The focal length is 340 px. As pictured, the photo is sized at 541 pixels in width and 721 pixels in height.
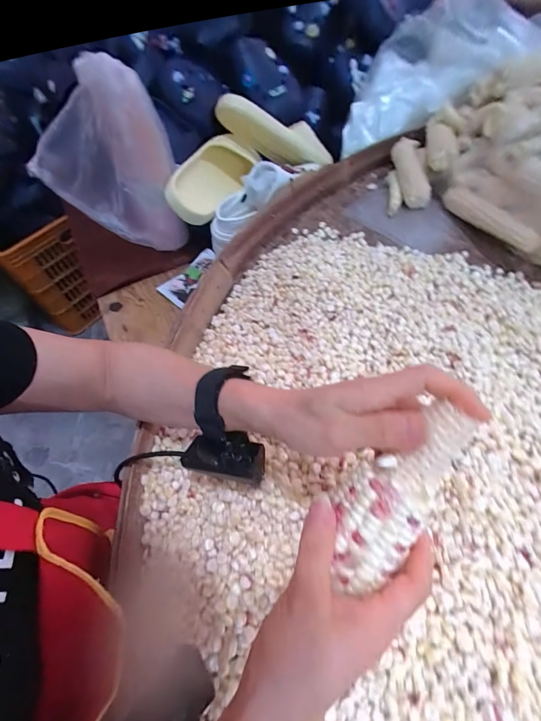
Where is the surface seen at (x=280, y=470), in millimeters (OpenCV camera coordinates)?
(9, 104, 326)

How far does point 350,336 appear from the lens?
425mm

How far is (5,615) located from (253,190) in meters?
0.565

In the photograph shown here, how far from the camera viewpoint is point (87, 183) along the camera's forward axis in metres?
0.505

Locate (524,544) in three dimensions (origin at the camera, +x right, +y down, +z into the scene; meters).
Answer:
(0.207, 0.150, 0.281)

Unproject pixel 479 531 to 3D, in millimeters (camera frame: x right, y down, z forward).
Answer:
(175, 142, 287)

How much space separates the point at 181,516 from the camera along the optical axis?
32.1cm

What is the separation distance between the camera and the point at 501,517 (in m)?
0.291

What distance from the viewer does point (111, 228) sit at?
0.550 meters

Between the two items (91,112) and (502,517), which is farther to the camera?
(91,112)

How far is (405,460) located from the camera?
19.7 cm

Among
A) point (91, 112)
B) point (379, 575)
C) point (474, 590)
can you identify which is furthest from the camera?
point (91, 112)

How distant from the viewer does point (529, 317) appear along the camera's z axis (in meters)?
0.429

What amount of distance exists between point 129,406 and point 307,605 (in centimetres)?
22.4

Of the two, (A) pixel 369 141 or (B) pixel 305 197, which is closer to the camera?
(B) pixel 305 197

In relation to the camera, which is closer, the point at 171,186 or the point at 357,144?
the point at 171,186

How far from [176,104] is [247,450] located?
2.046 feet

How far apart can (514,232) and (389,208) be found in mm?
175

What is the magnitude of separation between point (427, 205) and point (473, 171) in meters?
0.072

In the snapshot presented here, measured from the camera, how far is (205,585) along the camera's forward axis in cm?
29.6

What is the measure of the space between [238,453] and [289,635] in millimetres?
131

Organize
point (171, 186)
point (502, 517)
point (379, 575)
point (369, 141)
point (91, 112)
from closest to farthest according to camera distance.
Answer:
1. point (379, 575)
2. point (502, 517)
3. point (91, 112)
4. point (171, 186)
5. point (369, 141)

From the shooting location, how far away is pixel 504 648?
9.61 inches
